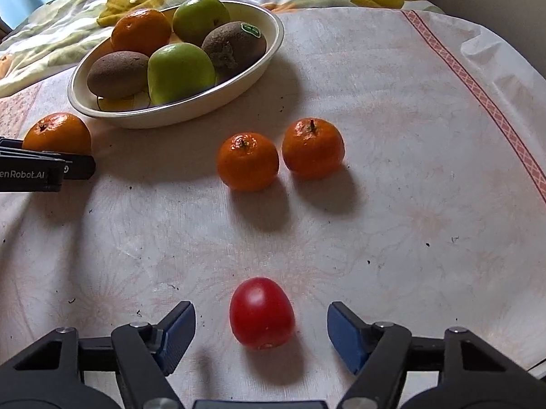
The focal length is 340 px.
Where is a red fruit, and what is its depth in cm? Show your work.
Location: (260, 310)
Endpoints: (252, 278), (269, 348)
Span in pixels = √((269 − 252)² + (348 − 278)²) = 72 px
True span ≈ 3.4 cm
Distance = focal length × true span / span in pixels = 340 × 3.4 / 72 = 16.1 cm
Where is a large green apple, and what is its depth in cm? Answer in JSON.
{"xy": [181, 71], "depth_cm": 21.4}
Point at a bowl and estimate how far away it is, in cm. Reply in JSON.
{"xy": [197, 105], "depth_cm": 22.3}
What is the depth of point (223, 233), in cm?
20.0
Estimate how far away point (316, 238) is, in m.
0.191
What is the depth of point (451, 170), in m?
0.205
